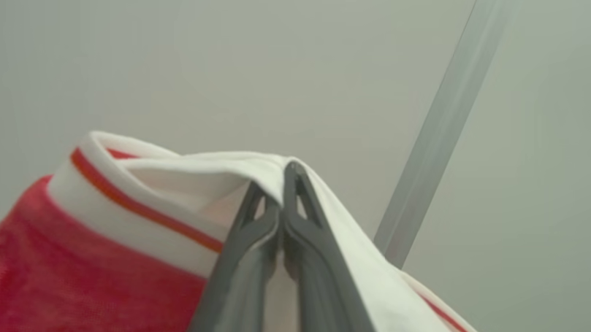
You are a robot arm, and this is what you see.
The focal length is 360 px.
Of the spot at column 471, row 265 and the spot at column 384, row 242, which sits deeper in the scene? spot at column 471, row 265
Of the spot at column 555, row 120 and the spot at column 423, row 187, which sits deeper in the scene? spot at column 555, row 120
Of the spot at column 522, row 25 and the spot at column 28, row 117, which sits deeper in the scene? spot at column 522, row 25
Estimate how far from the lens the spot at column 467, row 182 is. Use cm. 49
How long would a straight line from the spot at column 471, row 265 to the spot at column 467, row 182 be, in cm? 13
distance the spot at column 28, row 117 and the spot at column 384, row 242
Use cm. 39
